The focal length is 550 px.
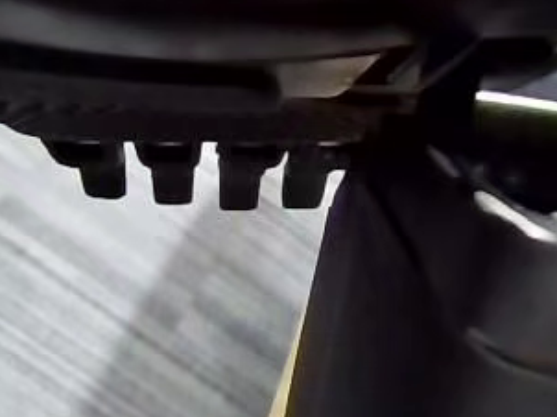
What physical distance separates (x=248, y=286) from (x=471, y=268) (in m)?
0.776

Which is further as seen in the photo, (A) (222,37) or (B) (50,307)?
(B) (50,307)

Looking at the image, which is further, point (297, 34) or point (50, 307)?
point (50, 307)

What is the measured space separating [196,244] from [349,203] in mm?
747

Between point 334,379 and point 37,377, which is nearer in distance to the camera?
point 334,379

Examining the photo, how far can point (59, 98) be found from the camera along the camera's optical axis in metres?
0.062

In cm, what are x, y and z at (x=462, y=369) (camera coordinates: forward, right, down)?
(4.8, 1.5, 1.4)

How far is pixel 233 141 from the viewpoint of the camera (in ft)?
0.265

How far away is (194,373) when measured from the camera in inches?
27.71

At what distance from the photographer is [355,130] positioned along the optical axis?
0.074 meters

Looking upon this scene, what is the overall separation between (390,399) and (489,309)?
0.047ft

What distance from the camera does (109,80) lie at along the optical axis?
0.058 m

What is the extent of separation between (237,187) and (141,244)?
673 mm

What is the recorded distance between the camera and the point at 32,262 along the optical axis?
2.179 ft

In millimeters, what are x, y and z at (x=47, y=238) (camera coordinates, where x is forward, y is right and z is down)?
(689, -303, 39)

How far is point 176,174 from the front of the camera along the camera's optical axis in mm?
119

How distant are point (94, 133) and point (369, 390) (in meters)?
0.051

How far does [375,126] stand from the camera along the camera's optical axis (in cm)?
7.0

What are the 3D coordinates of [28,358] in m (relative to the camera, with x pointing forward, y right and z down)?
(0.605, -0.291, 0.176)

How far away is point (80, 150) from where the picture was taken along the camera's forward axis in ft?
0.366
